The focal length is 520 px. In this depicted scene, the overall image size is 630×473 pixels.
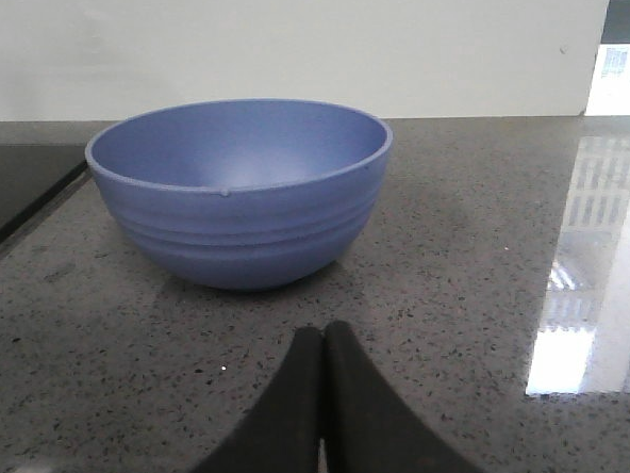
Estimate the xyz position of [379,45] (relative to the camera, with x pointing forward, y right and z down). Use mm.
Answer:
(546, 68, -202)

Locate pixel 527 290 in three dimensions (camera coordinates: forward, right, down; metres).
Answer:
(0.266, 0.108, 0.027)

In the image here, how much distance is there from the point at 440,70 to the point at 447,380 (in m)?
0.432

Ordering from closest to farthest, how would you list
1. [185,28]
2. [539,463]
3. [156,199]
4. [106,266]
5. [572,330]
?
[539,463], [156,199], [572,330], [106,266], [185,28]

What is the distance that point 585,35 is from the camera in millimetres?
544

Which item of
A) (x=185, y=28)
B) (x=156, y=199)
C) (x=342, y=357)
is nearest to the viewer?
(x=342, y=357)

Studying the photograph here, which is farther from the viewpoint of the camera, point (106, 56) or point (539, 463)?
point (106, 56)

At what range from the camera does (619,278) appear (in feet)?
0.903

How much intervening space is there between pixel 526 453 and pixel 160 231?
161mm

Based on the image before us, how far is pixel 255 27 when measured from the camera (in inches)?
20.86

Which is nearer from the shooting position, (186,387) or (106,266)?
(186,387)

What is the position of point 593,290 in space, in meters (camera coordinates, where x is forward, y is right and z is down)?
(0.265, 0.142, 0.027)

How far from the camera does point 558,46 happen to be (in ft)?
1.802

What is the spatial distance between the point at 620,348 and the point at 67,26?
0.542m

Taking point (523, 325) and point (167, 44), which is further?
point (167, 44)

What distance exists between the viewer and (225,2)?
51.8cm

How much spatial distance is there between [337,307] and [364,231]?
8.2 cm

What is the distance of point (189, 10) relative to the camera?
20.41 inches

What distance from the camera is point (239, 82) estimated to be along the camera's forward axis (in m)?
0.555

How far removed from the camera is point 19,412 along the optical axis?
20.1cm

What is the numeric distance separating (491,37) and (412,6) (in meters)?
0.091

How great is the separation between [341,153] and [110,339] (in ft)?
0.519

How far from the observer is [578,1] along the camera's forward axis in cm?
52.8
